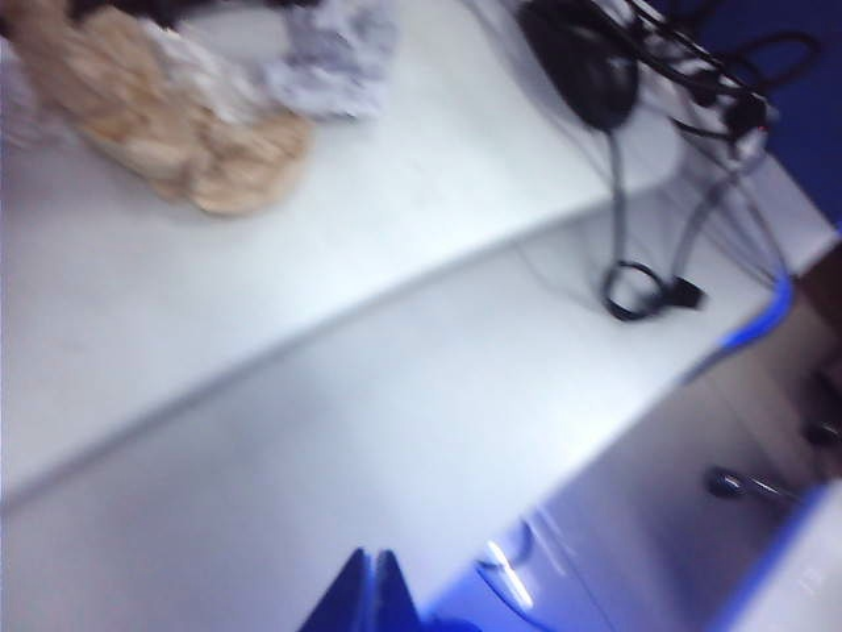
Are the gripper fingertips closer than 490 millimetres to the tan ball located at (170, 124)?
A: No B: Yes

B: Yes

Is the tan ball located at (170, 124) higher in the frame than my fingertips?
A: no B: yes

B: yes

